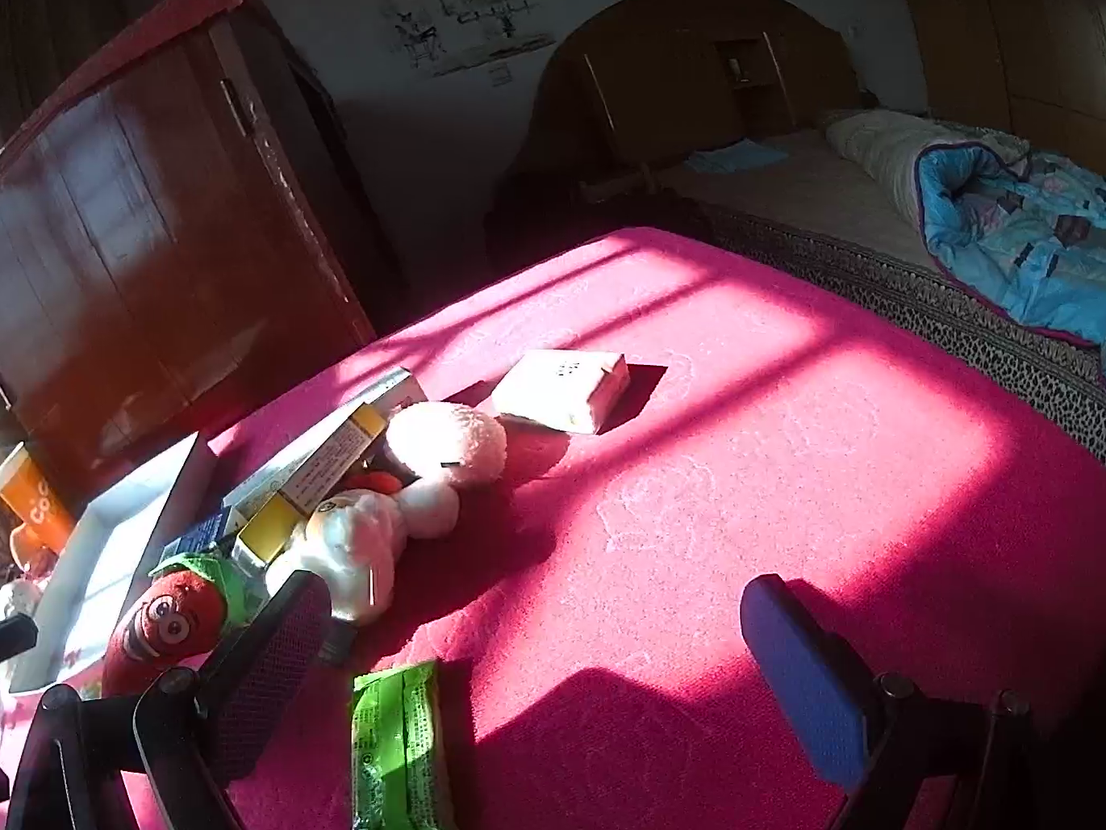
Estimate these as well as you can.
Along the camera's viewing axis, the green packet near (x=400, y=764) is 159 millimetres out.
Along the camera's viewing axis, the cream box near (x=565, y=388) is 287 millimetres out.
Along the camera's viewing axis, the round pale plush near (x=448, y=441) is 264 millimetres out.
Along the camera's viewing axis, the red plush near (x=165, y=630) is 174 millimetres out.
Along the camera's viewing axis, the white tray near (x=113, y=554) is 411 millimetres out.
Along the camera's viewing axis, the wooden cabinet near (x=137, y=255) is 404 millimetres out.
